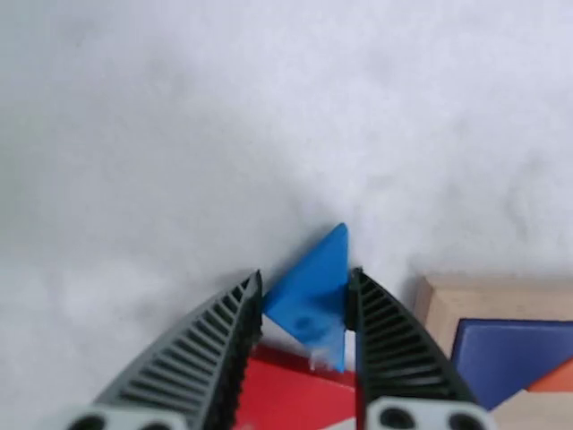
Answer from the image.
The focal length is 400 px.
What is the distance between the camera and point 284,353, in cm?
12.8cm

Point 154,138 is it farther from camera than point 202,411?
Yep

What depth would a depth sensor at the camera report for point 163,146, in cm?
10.6cm

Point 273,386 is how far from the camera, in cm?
12.4cm

